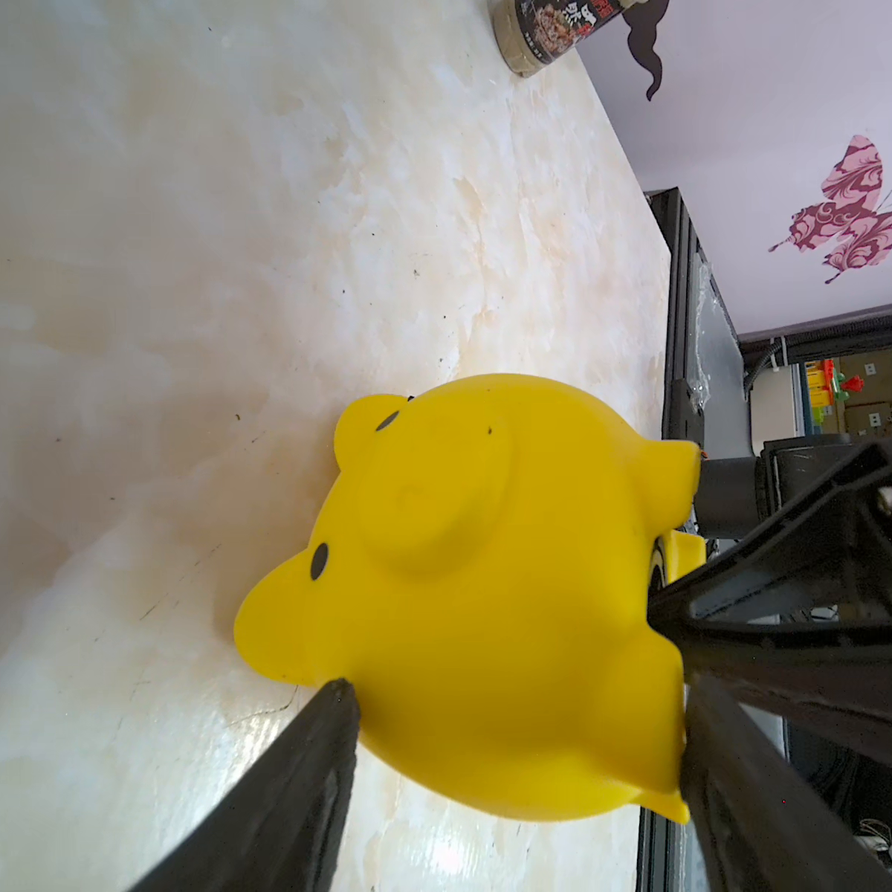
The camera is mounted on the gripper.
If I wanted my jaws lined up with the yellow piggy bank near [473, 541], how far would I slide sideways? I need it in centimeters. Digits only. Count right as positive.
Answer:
-0.8
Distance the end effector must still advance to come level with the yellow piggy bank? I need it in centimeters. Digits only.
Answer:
2.0
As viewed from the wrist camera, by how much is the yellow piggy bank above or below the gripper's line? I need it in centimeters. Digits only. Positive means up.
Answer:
2.2
